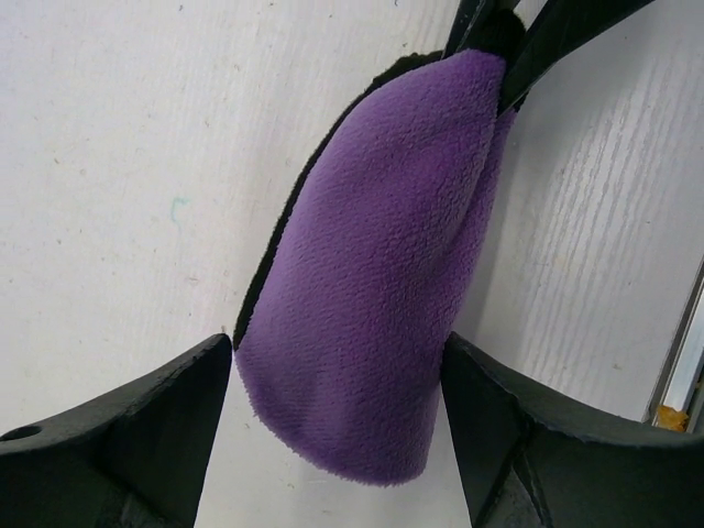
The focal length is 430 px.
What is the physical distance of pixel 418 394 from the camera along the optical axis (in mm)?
131

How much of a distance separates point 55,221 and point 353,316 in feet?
0.670

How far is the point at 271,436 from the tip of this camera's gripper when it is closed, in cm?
9.3

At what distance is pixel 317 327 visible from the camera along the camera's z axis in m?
0.127

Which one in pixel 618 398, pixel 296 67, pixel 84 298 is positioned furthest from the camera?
pixel 84 298

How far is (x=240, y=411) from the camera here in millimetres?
214

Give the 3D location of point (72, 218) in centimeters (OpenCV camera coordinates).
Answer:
(-15.7, -2.7, 23.3)

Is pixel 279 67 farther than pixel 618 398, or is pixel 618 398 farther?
pixel 279 67

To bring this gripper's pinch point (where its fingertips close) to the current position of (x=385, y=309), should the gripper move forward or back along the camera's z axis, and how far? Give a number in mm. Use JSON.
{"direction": "back", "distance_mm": 23}

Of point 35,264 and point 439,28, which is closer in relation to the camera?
point 439,28

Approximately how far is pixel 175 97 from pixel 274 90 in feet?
0.176

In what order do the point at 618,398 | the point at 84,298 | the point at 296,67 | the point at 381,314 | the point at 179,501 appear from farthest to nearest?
the point at 84,298 > the point at 296,67 > the point at 618,398 > the point at 381,314 > the point at 179,501

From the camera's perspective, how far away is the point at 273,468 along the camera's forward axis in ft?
0.694

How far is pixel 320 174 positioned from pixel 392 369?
62 mm

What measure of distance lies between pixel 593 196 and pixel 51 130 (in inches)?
10.73

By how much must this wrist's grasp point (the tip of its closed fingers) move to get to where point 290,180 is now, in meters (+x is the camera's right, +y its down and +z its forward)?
(-0.023, -0.064, 0.050)

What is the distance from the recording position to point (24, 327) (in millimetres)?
247

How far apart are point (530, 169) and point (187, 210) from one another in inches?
6.33

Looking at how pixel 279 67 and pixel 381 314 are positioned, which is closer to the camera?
pixel 381 314

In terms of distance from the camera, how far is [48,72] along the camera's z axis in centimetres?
23.0

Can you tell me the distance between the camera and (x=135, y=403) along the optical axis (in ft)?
0.282

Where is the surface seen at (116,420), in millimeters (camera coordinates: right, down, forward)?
(-44, 28, 77)

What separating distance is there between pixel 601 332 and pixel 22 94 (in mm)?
315

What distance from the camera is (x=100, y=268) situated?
9.06 inches

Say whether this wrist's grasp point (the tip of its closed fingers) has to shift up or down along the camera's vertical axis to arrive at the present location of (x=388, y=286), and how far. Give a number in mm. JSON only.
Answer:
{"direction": "up", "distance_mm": 19}

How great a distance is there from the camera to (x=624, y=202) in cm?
16.4

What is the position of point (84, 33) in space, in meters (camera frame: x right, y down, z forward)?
(-0.144, -0.122, 0.222)
